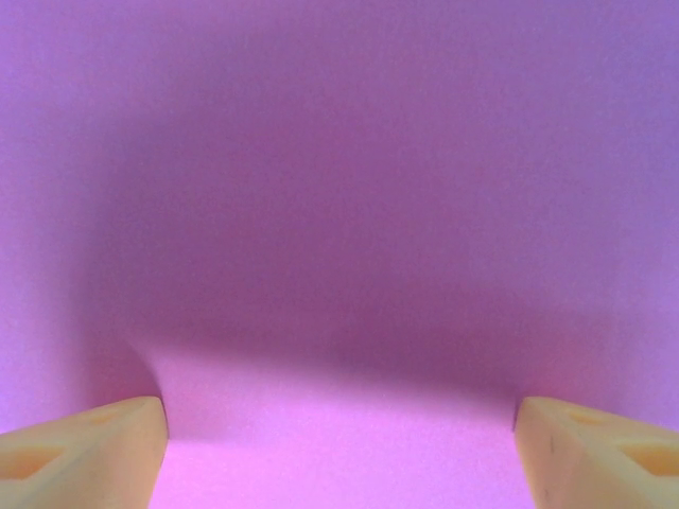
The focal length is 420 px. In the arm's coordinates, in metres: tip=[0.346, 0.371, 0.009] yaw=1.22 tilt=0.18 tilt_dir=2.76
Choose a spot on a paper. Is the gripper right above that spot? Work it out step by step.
Paper: pixel (340, 212)
Where the gripper would land: (342, 416)
Offset right in the image ≈ -0.001 m
Offset up in the image ≈ 0.046 m
Image right, in the arm's axes = (cos(yaw), sin(yaw)) = (cos(1.22), sin(1.22)) = (0.344, 0.939)
Image up, in the arm's axes = (-sin(yaw), cos(yaw)) = (-0.939, 0.344)
Move = offset right × image right + offset up × image up = -0.001 × (0.344, 0.939) + 0.046 × (-0.939, 0.344) = (-0.044, 0.015) m
Target = tip + move = (0.346, 0.371) + (-0.044, 0.015) = (0.302, 0.386) m
Length of the move = √((-0.044)² + 0.015²) = 0.046 m
Lined up (within 0.02 m)? 0.046 ≥ 0.02, so no
